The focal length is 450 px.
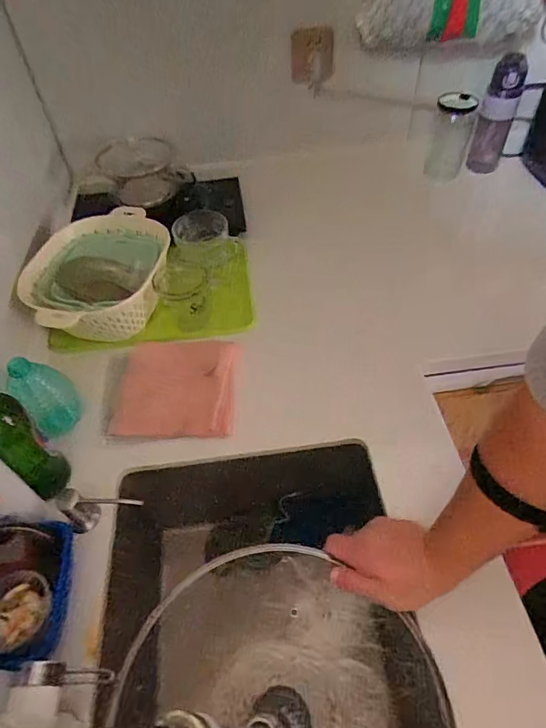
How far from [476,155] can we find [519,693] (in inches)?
42.82

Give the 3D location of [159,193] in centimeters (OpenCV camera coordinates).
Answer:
(-24.1, -36.2, 94.7)

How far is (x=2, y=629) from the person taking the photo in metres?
0.453

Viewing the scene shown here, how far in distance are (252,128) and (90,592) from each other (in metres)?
0.911

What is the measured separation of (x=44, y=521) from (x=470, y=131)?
3.807 feet

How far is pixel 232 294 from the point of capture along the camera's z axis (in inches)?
33.01

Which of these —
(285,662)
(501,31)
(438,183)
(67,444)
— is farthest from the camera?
(438,183)

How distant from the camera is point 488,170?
112.6 cm

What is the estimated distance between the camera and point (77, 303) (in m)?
0.723

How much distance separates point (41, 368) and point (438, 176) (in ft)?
3.394

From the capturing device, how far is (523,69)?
0.958 metres

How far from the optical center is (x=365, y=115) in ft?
3.168

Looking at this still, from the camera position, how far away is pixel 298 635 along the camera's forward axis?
501 mm

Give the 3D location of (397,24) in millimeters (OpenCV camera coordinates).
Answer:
(260, -710, 935)

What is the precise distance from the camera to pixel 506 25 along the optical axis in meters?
0.887

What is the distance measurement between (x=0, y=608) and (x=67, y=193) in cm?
81.6

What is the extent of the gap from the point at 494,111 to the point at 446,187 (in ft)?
0.651

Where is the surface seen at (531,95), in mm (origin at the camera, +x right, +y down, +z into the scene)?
(585, -609, 1012)

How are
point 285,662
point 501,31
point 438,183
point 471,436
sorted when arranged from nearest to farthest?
point 285,662, point 471,436, point 501,31, point 438,183

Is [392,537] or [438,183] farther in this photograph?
[438,183]

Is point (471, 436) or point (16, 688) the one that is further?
point (471, 436)

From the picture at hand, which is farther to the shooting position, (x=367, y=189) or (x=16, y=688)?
(x=367, y=189)

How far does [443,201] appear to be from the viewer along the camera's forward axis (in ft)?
4.009
